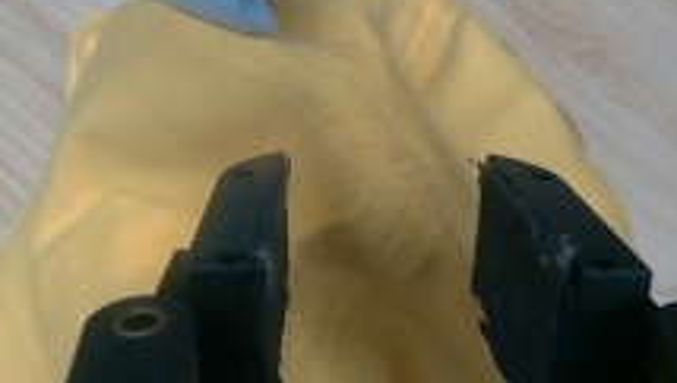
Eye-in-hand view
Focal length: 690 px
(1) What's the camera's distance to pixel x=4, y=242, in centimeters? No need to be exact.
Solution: 22 cm
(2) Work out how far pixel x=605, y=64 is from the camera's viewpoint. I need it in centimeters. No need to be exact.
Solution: 29 cm
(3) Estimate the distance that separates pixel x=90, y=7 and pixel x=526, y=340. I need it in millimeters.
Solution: 230 mm
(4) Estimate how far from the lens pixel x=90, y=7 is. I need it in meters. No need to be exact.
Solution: 0.26 m
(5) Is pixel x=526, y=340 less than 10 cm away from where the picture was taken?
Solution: yep
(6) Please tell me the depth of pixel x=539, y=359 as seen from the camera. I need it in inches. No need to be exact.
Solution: 3 in
